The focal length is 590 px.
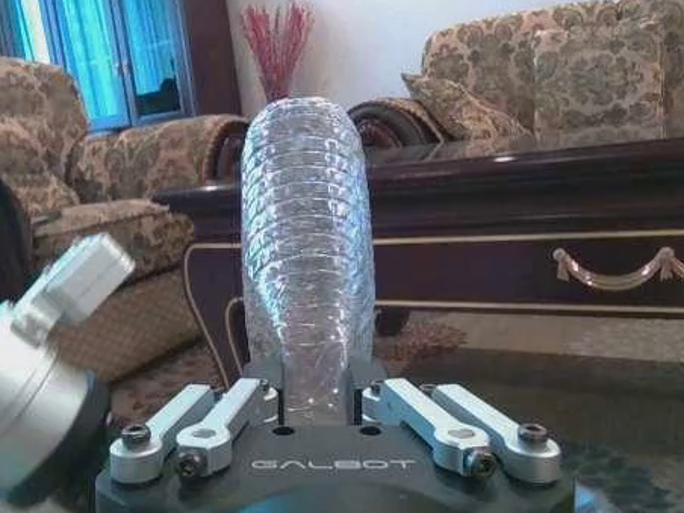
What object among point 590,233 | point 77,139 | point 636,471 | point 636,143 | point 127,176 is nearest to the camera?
point 636,143

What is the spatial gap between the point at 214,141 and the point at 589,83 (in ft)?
4.371

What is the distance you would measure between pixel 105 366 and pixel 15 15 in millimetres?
3031

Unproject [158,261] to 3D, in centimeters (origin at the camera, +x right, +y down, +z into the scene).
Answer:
(-46.7, 1.1, 146.8)

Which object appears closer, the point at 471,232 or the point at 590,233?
the point at 590,233

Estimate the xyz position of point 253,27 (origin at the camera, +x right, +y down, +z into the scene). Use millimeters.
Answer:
(-447, -1154, 2923)

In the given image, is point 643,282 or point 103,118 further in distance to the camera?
point 103,118

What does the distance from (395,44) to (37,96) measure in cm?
170.3

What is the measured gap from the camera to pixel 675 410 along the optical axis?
1.127m

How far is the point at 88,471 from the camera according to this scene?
0.266m

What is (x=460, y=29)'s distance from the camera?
249.2 cm

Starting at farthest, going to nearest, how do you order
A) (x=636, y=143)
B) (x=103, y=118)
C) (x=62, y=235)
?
1. (x=103, y=118)
2. (x=62, y=235)
3. (x=636, y=143)

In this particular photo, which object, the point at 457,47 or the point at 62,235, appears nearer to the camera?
the point at 62,235

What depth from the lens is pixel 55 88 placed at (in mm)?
1945

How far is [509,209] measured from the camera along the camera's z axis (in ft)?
2.513

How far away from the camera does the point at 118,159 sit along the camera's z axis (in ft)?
6.095

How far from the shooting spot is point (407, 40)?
2.854 meters

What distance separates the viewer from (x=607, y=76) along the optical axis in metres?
2.119

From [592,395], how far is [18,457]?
1.169 m

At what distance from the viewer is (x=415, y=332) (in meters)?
1.685

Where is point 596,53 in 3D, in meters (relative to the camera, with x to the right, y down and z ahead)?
(0.888, -0.713, 2.141)

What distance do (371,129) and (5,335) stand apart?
6.167 ft

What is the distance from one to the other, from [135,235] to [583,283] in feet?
3.318
